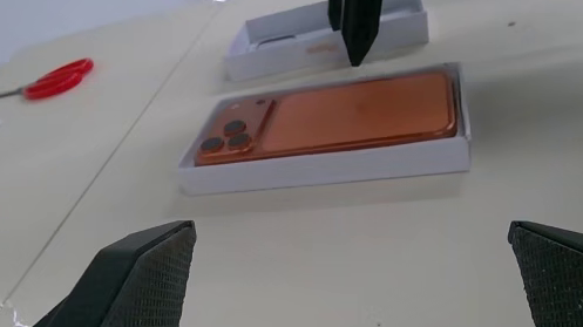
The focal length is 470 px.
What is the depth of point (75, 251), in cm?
28.2
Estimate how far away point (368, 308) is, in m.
0.189
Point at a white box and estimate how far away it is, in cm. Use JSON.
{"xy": [253, 52], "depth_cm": 40.6}
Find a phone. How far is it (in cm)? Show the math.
Location: (409, 108)
Edge pixels: (203, 139), (455, 101)
Size in pixels = sqrt((455 - 203)^2 + (139 - 101)^2) = 255 px
Actual size: about 15.4 cm
Distance = focal length * actual size / size in pixels = 470 * 15.4 / 255 = 28.4 cm
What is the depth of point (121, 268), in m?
0.072
